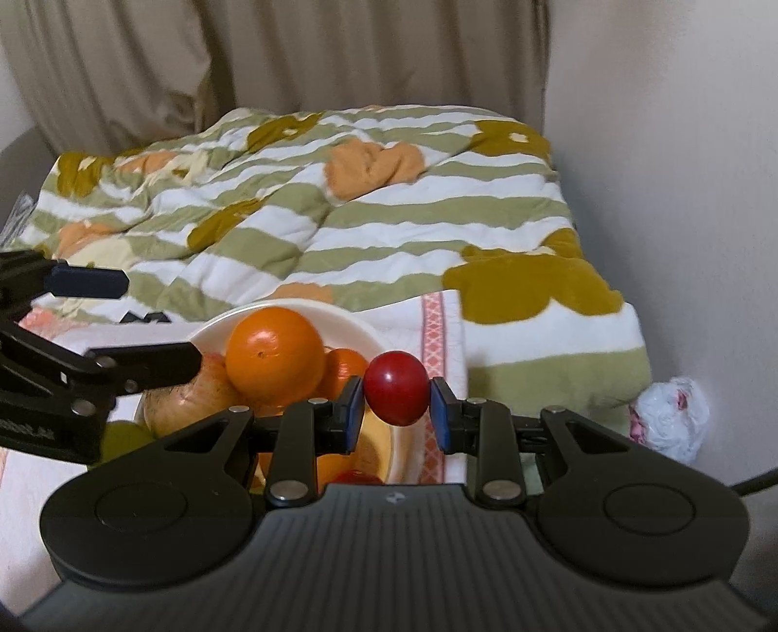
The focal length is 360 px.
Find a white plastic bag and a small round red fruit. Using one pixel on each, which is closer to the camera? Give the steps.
White plastic bag: pixel (670, 417), depth ~ 42.8 cm
Small round red fruit: pixel (397, 389), depth ~ 13.1 cm
Depths: 13.1 < 42.8
Answer: small round red fruit
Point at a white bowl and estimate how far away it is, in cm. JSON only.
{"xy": [213, 323], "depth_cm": 25.1}
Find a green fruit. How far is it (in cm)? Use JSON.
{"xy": [121, 440], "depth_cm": 14.7}
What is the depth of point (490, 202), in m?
0.65
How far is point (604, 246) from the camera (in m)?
0.77
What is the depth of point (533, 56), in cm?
88.6
